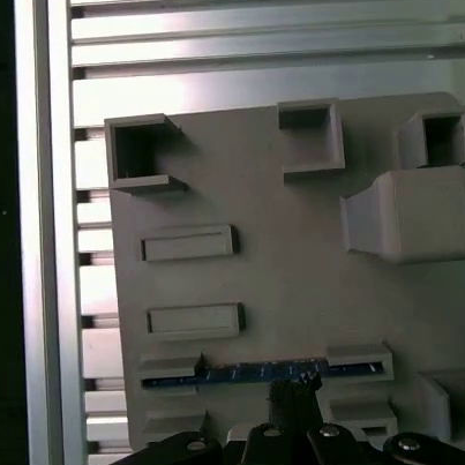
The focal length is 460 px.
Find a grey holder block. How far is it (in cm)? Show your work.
Pixel: (415, 215)
Edge pixels: (405, 171), (412, 262)
Size in the image = √((412 - 405)² + (262 - 171)²) = 91 px
Actual size ≈ 2.8 cm
Depth = focal length · actual size / size in the image = 460 · 2.8 / 91 = 14.2 cm
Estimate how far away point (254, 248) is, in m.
0.279
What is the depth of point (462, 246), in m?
0.137
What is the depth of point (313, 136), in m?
0.278
